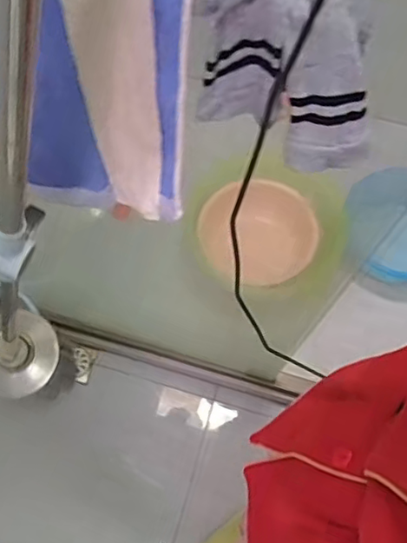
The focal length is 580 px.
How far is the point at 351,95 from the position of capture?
0.436m

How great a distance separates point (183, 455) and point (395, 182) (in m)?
0.792

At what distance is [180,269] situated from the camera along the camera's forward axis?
1.363 metres

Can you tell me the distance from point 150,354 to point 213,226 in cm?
32.9

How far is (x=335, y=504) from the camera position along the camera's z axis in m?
0.398

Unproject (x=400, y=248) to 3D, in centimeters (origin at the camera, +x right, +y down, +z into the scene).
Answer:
(44.5, -4.5, 140.8)

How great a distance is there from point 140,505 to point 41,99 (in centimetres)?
98.9

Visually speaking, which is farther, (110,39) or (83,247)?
(83,247)

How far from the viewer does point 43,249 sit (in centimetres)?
130.5

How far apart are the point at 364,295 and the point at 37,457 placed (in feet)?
2.820

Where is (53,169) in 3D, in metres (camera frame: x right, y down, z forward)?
(-0.163, -0.109, 0.624)

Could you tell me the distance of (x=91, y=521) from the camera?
1201 mm

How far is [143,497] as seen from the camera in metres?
1.249

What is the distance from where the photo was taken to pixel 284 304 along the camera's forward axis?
1.296 m

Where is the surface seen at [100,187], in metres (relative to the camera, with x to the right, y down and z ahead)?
(-0.118, -0.094, 0.657)

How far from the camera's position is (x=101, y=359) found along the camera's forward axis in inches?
52.34

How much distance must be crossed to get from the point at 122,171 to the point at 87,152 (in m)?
0.042

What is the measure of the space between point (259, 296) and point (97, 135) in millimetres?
770

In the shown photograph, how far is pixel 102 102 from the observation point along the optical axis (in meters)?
0.530

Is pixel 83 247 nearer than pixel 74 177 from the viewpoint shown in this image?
No

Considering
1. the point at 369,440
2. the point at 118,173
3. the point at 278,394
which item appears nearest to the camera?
the point at 369,440

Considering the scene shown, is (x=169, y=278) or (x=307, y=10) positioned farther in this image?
(x=169, y=278)

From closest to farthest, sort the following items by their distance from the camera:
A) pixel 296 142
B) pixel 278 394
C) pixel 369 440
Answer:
pixel 369 440
pixel 296 142
pixel 278 394
